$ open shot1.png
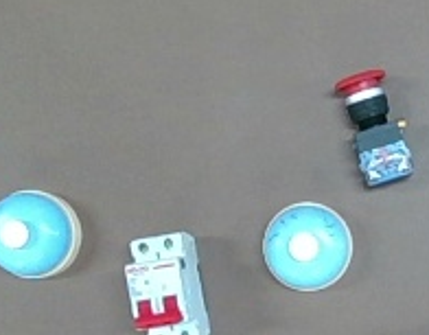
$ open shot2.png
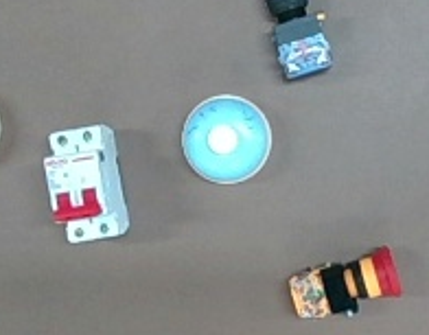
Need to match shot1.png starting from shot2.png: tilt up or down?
up

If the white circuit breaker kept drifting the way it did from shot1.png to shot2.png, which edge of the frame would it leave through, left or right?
left

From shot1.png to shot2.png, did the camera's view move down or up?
down

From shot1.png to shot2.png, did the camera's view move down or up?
down

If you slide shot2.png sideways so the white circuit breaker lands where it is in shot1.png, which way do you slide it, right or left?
right

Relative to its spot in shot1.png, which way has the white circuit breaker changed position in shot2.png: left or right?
left

